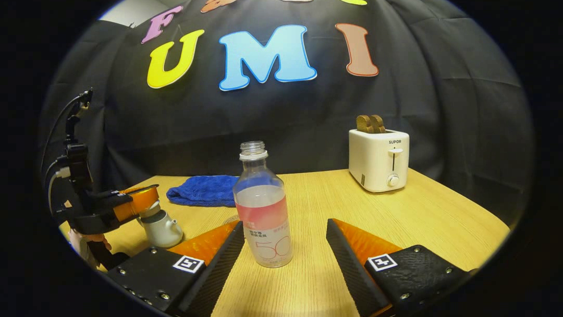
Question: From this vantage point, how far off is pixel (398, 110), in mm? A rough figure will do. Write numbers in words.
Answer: Five hundred five millimetres

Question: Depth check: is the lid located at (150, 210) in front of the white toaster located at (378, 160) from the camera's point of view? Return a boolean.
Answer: True

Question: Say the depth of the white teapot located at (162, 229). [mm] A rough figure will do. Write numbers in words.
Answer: Two hundred seven millimetres

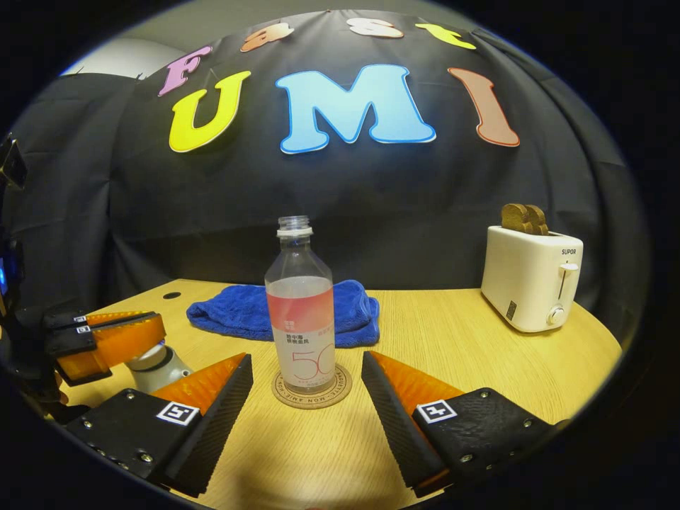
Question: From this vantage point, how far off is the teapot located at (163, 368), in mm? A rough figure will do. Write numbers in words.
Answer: One hundred thirty-two millimetres

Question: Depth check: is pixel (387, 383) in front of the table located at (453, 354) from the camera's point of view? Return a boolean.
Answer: True

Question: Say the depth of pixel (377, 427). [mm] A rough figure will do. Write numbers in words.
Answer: One hundred forty-four millimetres

